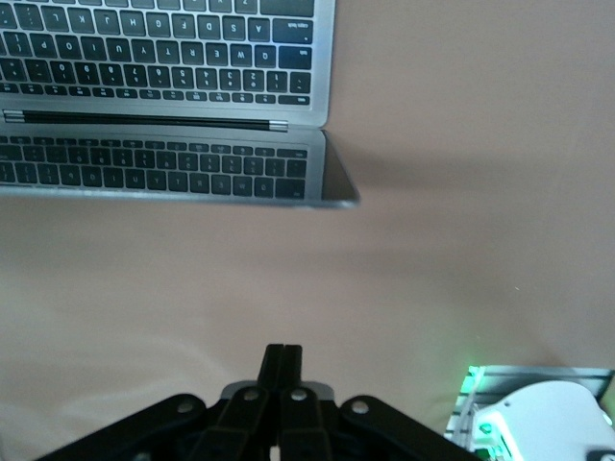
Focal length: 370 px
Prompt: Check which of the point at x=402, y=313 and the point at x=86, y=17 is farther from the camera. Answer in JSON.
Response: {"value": "point at x=402, y=313"}

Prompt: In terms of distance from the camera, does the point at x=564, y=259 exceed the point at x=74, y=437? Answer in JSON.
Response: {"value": false}

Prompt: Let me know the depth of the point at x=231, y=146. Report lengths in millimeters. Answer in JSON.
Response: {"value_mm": 277}

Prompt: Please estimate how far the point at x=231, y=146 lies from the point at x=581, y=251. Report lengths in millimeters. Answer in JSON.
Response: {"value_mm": 378}

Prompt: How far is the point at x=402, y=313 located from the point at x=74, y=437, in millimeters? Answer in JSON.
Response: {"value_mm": 487}

